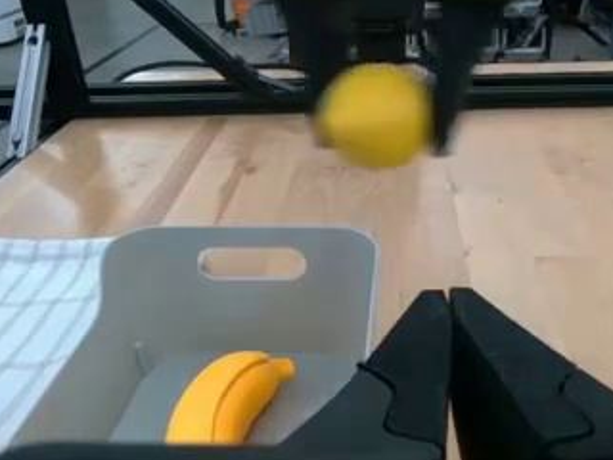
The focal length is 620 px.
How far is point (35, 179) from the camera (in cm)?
56.5
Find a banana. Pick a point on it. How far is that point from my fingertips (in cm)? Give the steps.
Where the fingertips would meet: pixel (443, 315), depth ~ 10.9 cm
Banana: pixel (230, 393), depth ~ 28.6 cm
Ahead = object depth - fingertip depth = 28.6 - 10.9 = 17.7 cm
Right of the fingertips ~ -8.1 cm
Down from the fingertips ~ 6.6 cm
Straight-line distance = sqrt(ahead**2 + right**2 + down**2) = sqrt(17.7**2 + (-8.1)**2 + 6.6**2) = 20.6 cm
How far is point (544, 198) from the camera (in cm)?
51.3
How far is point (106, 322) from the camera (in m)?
0.300
